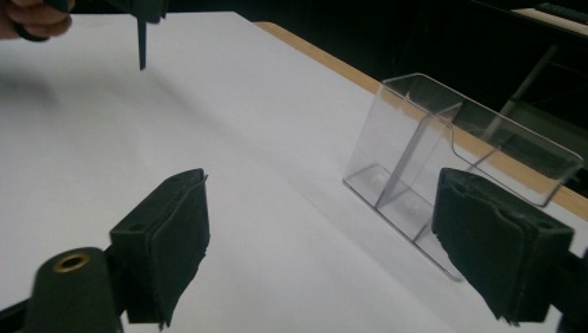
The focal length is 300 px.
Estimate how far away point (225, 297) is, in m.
0.184
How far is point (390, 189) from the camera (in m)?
0.245
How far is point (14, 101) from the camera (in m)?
0.281
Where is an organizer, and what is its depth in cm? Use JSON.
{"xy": [431, 131], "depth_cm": 20.1}
